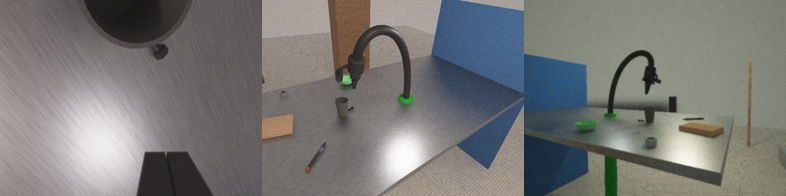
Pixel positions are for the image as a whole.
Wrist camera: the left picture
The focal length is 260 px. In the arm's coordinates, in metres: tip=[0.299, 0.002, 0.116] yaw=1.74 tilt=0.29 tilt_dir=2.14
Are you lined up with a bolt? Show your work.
Bolt: pixel (160, 51)
Spot straight below the gripper: (98, 67)
Error right in the picture: about 0.053 m
Error up in the picture: about 0.013 m
Picture right, in the arm's axes = (cos(yaw), sin(yaw)) = (cos(1.74), sin(1.74)) = (-0.168, 0.986)
Picture up, in the arm's axes = (-sin(yaw), cos(yaw)) = (-0.986, -0.168)
Move = error right * picture right + error up * picture up = 0.053 * (-0.168, 0.986) + 0.013 * (-0.986, -0.168) = (-0.022, 0.050) m
Goal = tip + move = (0.299, 0.002) + (-0.022, 0.050) = (0.277, 0.052) m
Distance to move = sqrt((-0.022)^2 + 0.050^2) = 0.055 m
Lined up (within 0.02 m)? 0.055 >= 0.02, so no
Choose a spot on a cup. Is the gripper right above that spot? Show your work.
Cup: pixel (135, 9)
Spot straight below the gripper: (98, 67)
Error right in the picture: about 0.028 m
Error up in the picture: about 0.047 m
Picture right, in the arm's axes = (cos(yaw), sin(yaw)) = (cos(1.74), sin(1.74)) = (-0.168, 0.986)
Picture up, in the arm's axes = (-sin(yaw), cos(yaw)) = (-0.986, -0.168)
Move = error right * picture right + error up * picture up = 0.028 * (-0.168, 0.986) + 0.047 * (-0.986, -0.168) = (-0.051, 0.020) m
Goal = tip + move = (0.299, 0.002) + (-0.051, 0.020) = (0.248, 0.022) m
Distance to move = sqrt((-0.051)^2 + 0.020^2) = 0.055 m
Lined up (within 0.02 m)? 0.055 >= 0.02, so no
